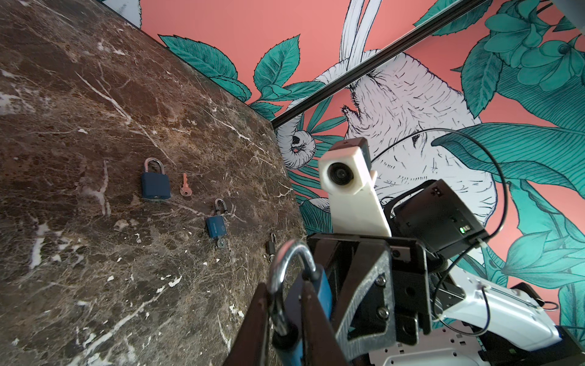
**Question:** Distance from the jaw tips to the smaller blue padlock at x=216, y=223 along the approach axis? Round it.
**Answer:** 0.25 metres

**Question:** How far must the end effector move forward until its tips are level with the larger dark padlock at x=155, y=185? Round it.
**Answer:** 0.21 metres

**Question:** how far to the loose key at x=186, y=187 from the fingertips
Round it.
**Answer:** 0.33 metres

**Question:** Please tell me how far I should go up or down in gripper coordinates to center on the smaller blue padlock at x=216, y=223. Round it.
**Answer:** down by 0.16 metres

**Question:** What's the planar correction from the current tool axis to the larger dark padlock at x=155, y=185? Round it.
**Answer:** left by 0.19 metres, then down by 0.06 metres

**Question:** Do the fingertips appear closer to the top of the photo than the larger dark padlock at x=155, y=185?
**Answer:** no

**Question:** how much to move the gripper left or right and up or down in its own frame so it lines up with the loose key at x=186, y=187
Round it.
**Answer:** left by 0.18 metres, then down by 0.09 metres

